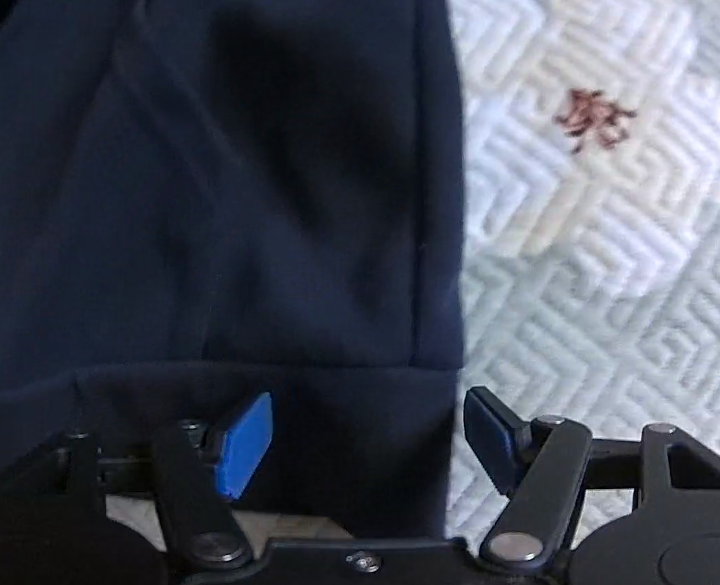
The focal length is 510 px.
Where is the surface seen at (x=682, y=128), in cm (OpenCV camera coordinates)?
(12.0, -6.0, 15.5)

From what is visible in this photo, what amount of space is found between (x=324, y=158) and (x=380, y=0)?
0.063 m

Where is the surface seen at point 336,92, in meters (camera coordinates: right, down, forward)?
(-0.008, -0.068, 0.163)

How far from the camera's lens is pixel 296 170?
16.4cm

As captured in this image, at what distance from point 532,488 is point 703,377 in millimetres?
135

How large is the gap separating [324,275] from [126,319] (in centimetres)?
6.9

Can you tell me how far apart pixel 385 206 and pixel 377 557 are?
0.123 m

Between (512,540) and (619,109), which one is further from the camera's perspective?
(619,109)

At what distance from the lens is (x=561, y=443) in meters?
0.084

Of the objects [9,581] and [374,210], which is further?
[374,210]

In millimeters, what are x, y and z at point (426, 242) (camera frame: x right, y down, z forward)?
(21, -16, 163)

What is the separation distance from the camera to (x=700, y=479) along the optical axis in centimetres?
7.1

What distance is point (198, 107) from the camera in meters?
0.178

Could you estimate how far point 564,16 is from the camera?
0.160m

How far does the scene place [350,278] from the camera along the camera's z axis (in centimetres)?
16.5

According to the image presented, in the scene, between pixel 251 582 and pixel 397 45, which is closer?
pixel 251 582

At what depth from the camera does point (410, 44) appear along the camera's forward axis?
0.525 ft

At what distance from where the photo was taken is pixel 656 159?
15.8 cm

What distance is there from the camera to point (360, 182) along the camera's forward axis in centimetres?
16.4

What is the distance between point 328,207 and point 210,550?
123 millimetres

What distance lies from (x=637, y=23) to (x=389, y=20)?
9.7cm
